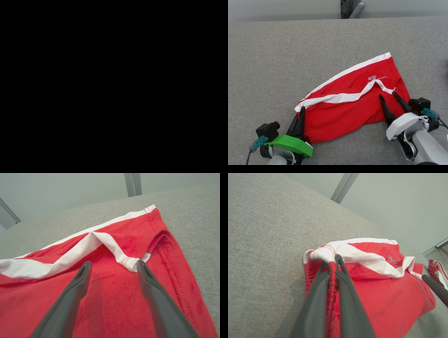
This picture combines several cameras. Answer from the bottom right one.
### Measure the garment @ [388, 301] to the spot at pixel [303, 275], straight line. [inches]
Best guess: 4.8 inches.

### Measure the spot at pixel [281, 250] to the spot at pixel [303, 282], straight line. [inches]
Best guess: 2.0 inches.

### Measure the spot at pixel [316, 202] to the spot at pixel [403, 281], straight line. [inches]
Best guess: 9.9 inches.

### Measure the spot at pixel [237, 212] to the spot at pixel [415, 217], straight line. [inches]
Best guess: 39.1 inches.

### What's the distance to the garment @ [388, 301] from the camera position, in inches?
I'd say 6.4 inches.

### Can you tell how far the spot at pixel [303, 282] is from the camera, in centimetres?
Depth: 13.1 centimetres.

